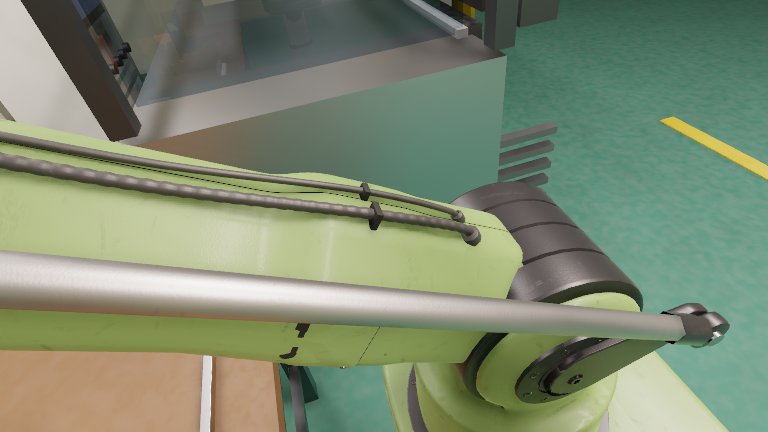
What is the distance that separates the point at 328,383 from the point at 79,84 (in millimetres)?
1208

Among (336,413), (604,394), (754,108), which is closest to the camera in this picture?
(604,394)

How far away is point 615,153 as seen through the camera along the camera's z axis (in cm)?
238.1

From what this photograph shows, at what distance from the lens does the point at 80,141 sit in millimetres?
181

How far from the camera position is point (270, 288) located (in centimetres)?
12.9

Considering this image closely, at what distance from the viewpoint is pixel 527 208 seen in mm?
295

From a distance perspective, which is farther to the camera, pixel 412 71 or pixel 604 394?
pixel 412 71

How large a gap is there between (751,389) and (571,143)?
154.6 centimetres

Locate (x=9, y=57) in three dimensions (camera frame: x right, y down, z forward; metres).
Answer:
(-1.859, -0.787, 2.037)

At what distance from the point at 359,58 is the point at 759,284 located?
1.79 metres

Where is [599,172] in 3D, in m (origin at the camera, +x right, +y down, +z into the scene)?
(1.191, -0.240, 2.268)

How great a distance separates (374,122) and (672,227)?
1529 millimetres

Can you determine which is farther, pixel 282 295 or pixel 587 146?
pixel 587 146

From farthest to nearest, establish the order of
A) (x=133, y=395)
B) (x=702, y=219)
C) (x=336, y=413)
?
(x=702, y=219)
(x=336, y=413)
(x=133, y=395)

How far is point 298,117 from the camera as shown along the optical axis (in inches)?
48.79

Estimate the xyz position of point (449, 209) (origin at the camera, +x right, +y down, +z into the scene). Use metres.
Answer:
(0.040, -0.004, 0.253)

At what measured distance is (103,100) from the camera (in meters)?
1.04

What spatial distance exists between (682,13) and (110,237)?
514.8cm

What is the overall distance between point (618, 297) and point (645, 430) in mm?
242

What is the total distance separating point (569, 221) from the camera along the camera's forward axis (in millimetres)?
299

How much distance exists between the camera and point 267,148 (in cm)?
127.1

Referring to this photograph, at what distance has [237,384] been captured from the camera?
0.78 m

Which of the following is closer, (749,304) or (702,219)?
(749,304)
